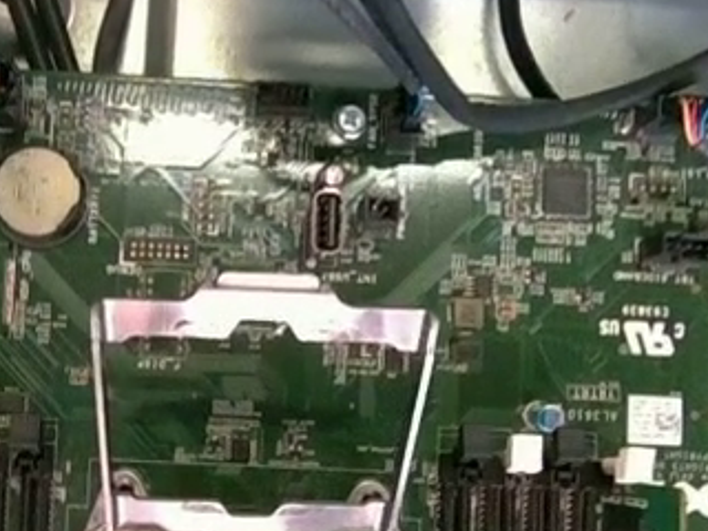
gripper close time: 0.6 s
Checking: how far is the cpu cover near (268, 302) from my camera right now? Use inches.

5.9 inches

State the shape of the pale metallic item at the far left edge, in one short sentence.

It is round, like a coin.

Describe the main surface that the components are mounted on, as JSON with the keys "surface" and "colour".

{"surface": "circuit board", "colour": "green"}

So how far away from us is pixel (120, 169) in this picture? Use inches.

7.9 inches

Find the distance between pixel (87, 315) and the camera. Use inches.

7.6 inches

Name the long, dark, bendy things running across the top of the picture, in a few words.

black cables

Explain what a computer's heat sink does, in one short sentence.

A heat sink draws heat away from a component and releases it into the air.

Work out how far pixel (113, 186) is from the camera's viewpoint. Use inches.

7.9 inches

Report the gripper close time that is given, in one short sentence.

The gripper close time is 0.6 s.

